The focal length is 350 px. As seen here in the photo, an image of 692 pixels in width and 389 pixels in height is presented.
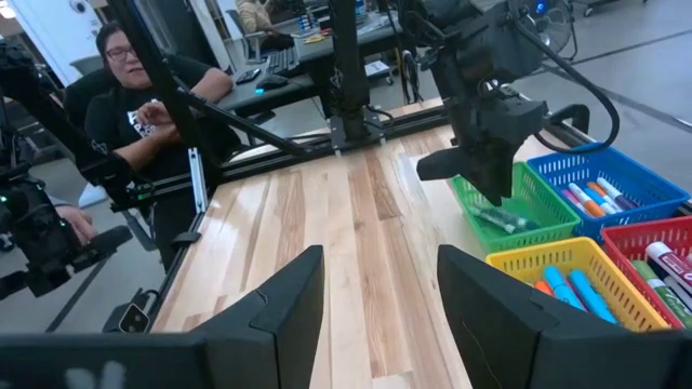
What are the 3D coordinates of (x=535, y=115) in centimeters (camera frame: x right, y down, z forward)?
(19.9, -8.5, 36.7)

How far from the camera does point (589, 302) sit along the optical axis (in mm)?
344

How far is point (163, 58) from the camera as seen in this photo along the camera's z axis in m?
0.690

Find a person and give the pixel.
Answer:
[142,86]

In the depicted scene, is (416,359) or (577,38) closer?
(416,359)

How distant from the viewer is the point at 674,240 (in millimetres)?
370

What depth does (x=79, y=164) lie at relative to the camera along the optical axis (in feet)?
2.516

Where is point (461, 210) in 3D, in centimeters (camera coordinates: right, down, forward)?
(17.9, 2.3, 54.9)

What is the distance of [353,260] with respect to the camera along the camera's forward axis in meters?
0.517

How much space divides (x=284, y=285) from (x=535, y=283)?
1.279 feet

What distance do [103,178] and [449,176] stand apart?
80.3 centimetres

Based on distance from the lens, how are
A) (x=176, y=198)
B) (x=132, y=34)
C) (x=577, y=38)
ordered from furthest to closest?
(x=577, y=38), (x=176, y=198), (x=132, y=34)

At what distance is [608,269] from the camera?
34.2 cm

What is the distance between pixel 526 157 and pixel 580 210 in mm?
184

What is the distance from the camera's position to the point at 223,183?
848 millimetres

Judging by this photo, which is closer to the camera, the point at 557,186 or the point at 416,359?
the point at 416,359

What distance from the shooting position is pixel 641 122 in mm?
2051

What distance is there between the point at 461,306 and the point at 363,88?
2.288 feet
